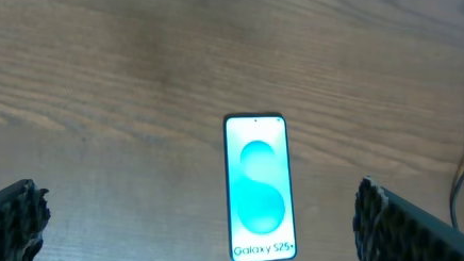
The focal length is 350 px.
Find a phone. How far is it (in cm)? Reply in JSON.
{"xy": [261, 222], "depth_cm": 37.9}
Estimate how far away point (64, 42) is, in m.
0.388
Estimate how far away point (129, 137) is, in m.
0.378
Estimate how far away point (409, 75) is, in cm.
47.5
